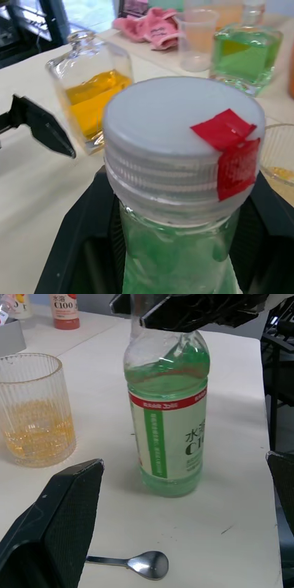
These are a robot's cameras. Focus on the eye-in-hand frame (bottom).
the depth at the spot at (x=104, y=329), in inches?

24.0

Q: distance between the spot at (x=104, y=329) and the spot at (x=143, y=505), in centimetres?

52.8

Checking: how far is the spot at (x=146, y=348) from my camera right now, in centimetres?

15.2

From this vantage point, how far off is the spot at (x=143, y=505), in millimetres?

217

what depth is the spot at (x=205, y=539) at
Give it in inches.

7.5

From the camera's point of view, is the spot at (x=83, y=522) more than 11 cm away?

no

